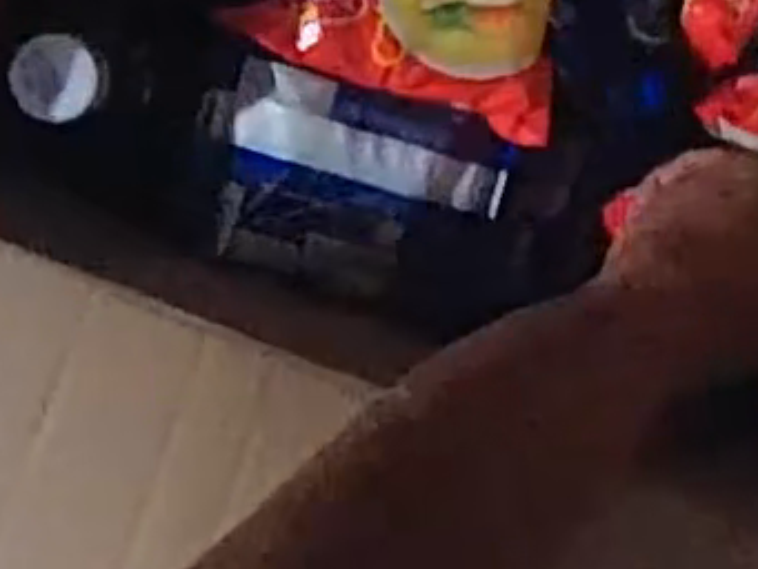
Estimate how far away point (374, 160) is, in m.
0.518
